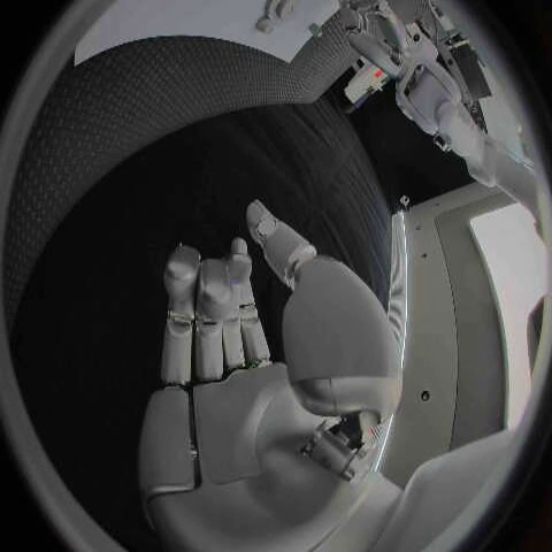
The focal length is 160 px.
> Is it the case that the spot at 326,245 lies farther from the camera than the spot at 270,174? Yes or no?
Yes.
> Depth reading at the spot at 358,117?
The spot at 358,117 sits about 1.65 m away.
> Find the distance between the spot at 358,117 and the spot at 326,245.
Approximately 2.08 m.
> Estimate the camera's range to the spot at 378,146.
1.79 m, roughly.
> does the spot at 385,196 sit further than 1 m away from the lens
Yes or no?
Yes.
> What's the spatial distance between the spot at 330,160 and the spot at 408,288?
It comes to 1.70 m.
